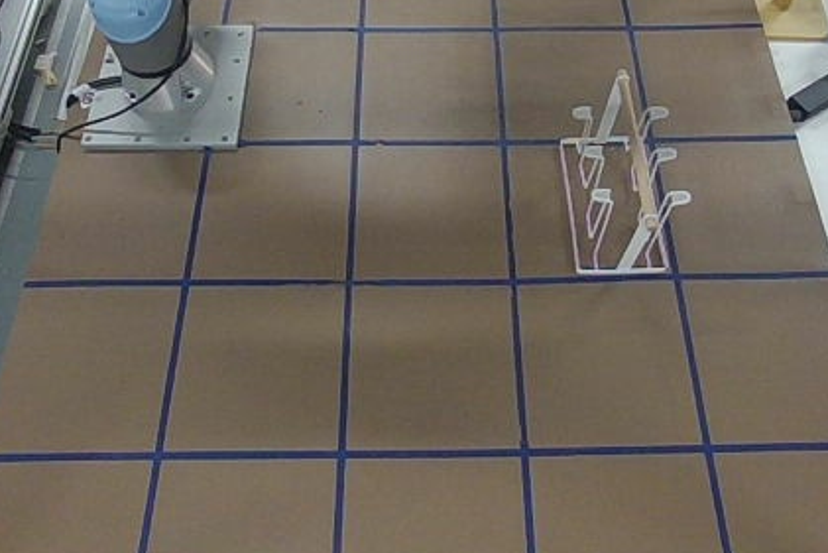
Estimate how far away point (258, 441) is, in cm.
95.3
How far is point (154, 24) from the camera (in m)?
1.04
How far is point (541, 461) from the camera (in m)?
0.94
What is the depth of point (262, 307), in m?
1.04
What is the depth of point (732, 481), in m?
0.92
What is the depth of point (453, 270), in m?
1.07
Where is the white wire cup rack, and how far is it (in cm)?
(612, 176), 114.7 cm
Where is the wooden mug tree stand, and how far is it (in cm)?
(795, 6), 140.0 cm
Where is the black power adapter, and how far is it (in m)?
(809, 101), 1.283 m
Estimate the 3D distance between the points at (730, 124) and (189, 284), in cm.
89.4
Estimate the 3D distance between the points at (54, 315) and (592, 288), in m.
0.78
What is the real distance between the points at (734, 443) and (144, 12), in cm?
99.5
